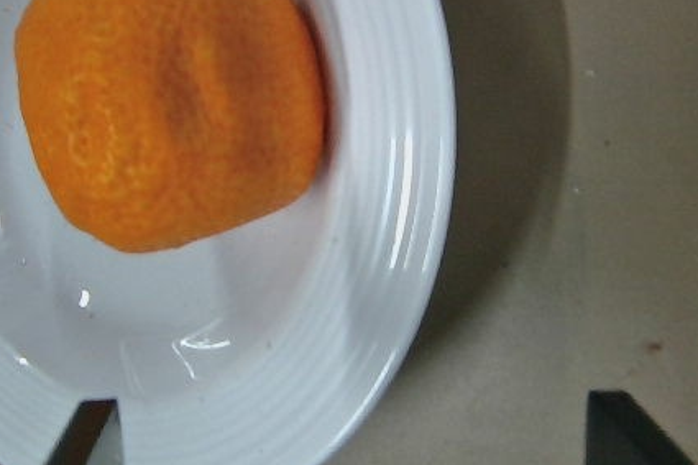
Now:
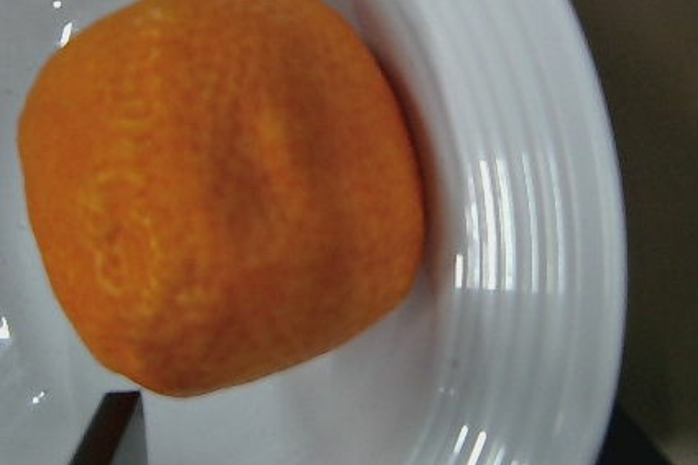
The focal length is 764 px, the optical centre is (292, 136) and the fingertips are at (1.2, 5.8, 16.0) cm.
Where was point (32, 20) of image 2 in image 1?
out of view
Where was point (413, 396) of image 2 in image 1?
[305, 265]
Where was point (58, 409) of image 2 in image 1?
[35, 277]
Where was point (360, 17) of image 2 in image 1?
out of view
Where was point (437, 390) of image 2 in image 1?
[322, 257]
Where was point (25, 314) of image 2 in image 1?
[11, 197]
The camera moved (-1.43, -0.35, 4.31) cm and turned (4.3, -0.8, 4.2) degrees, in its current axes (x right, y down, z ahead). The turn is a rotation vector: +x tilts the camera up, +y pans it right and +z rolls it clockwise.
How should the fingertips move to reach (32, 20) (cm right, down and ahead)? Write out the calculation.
Match in image 1: out of view, so can't triangulate
Depth by eye ≈ 20.4 cm
Right of the camera = (x - centre x) × depth / focal length = (32 - 292) × 20.4 / 764 = -6.9 cm
Down from the camera = (y - centre y) × depth / focal length = (20 - 136) × 20.4 / 764 = -3.1 cm
From the fingertips = (right, down, depth) - fingertips = (-6.9, -3.1, 20.4) - (1.2, 5.8, 16.0) = (-8.1, -8.9, 4.4) cm
Between the fingers? no
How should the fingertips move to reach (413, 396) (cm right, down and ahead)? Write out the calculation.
Match in image 1: (305, 265)
Lens distortion: small
With the camera's turn undone = (305, 265) rotated by (-4.3, 0.8, -4.2) degrees = (328, 323)
Parallax in x = 328 - 413 = -85 px
Pixels from centre = 328 - 292 = 36 px
Depth = (focal length × move right - pixels from centre × move ahead) / parallax = (764 × (-1.43) - 36 × 4.31) / (-85) = (-1092.52 - 155.16) / (-85) = -1247.68 / (-85) = 14.7 cm
Right of the camera = (x - centre x) × depth / focal length = (413 - 292) × 14.7 / 764 = 2.3 cm
Down from the camera = (y - centre y) × depth / focal length = (396 - 136) × 14.7 / 764 = 5.0 cm
From the fingertips = (right, down, depth) - fingertips = (2.3, 5.0, 14.7) - (1.2, 5.8, 16.0) = (1.1, -0.8, -1.3) cm
Between the fingers? yes
